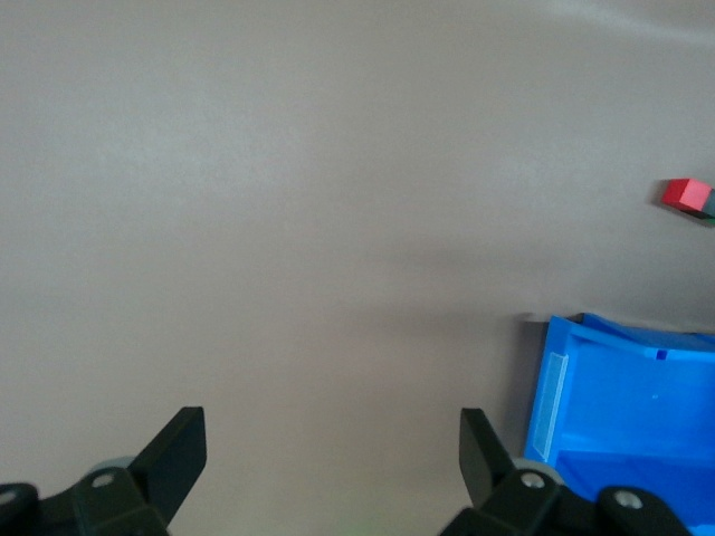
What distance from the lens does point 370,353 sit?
24.98 inches

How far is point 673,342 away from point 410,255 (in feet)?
1.172

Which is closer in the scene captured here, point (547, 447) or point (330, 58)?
point (330, 58)

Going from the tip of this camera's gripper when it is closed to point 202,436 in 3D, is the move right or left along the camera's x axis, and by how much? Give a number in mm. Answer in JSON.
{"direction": "left", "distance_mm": 45}

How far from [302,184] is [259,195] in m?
0.060

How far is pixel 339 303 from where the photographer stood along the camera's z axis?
0.619 m

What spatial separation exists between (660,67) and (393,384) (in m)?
0.579

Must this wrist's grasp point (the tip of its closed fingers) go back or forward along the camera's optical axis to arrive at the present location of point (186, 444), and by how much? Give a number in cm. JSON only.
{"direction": "back", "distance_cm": 3.0}

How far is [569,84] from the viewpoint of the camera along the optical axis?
0.584 m

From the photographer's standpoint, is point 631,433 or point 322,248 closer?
point 322,248

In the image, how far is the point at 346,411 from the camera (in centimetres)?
64.7

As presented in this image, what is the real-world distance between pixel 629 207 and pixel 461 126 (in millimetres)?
272

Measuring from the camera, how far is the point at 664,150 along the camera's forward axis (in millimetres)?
608

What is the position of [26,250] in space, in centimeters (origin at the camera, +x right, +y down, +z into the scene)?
(-45.5, -3.0, 58.3)

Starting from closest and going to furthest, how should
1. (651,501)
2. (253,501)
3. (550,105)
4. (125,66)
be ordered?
(651,501), (125,66), (550,105), (253,501)

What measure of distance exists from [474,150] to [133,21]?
47.0cm

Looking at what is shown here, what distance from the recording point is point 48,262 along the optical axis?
0.588 meters

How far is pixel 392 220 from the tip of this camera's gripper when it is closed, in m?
0.462

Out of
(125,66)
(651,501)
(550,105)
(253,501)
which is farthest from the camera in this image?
(253,501)

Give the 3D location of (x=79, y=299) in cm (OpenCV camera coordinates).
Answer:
(-39.2, 3.8, 59.9)

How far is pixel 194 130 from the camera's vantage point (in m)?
0.568

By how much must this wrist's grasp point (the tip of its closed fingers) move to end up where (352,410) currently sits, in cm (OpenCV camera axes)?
(-0.2, 14.4, 48.3)

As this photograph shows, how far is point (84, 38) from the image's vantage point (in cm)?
54.2

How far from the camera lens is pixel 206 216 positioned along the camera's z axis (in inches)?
23.17

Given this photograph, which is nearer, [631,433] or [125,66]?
[125,66]

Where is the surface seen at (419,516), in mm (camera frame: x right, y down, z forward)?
(93, 386, 682)

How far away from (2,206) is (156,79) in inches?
10.55
